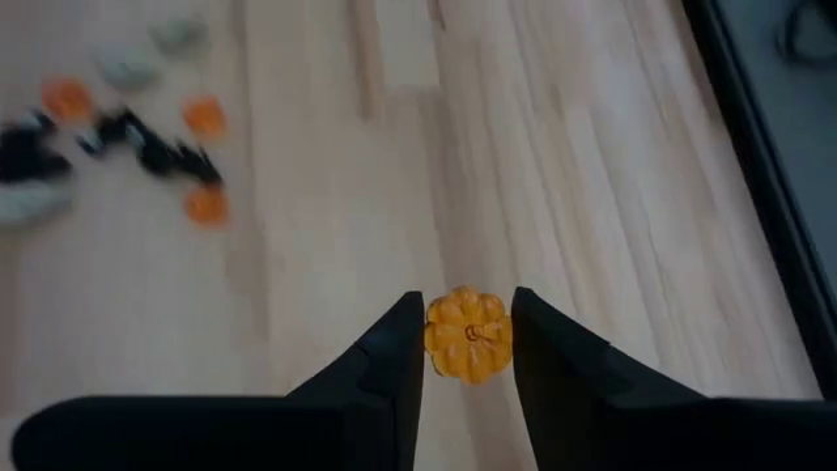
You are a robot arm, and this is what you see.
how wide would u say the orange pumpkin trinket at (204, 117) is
2.2 centimetres
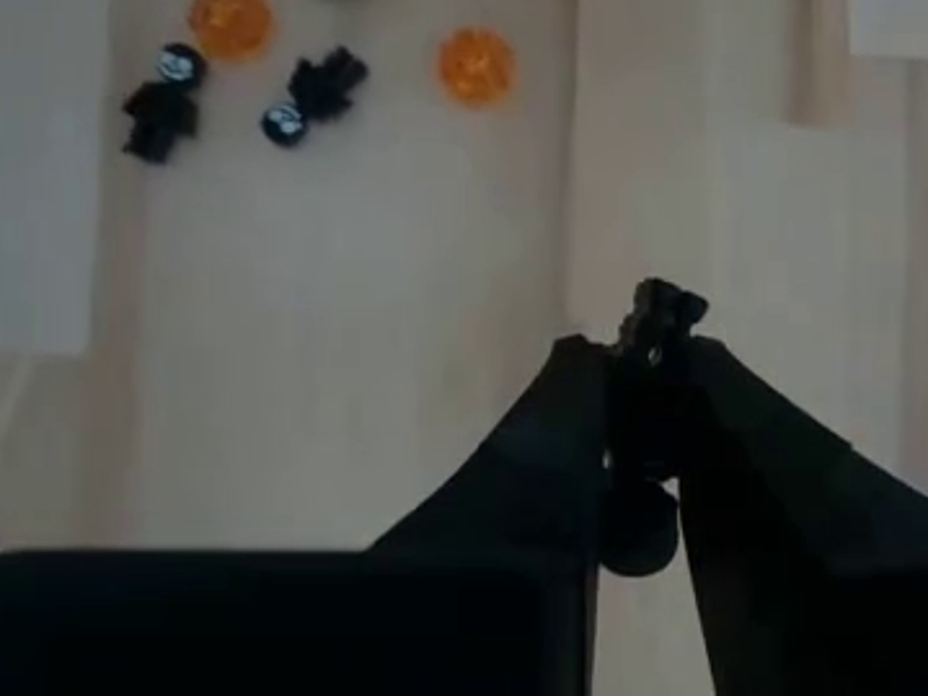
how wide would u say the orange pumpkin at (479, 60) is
2.2 centimetres
